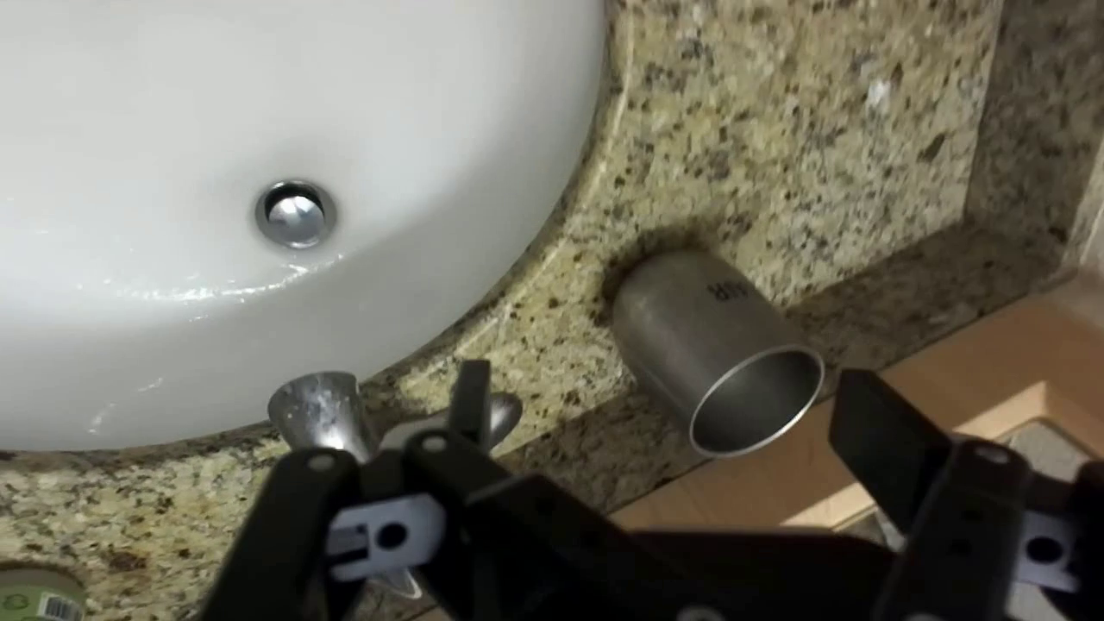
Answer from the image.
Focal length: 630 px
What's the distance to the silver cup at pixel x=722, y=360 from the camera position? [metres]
That's 0.305 m.
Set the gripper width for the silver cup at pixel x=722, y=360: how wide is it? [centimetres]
That'd be about 7.8 cm.
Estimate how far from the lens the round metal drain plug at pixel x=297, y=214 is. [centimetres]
I'd estimate 44.6 cm.
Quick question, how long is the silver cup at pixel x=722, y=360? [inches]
Somewhere around 4.8 in.
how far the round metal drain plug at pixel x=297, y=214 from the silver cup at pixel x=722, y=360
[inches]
I'd say 12.3 in.
